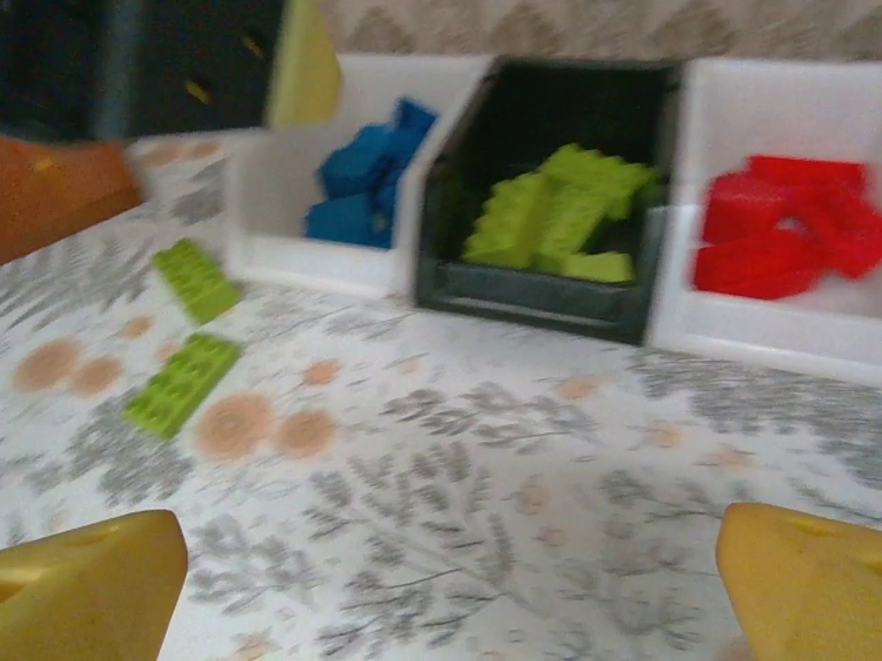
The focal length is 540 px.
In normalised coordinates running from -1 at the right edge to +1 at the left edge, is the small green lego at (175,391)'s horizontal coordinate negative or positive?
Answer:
positive
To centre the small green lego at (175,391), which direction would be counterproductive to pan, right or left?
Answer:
right
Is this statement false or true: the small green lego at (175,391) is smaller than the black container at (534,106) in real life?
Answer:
true
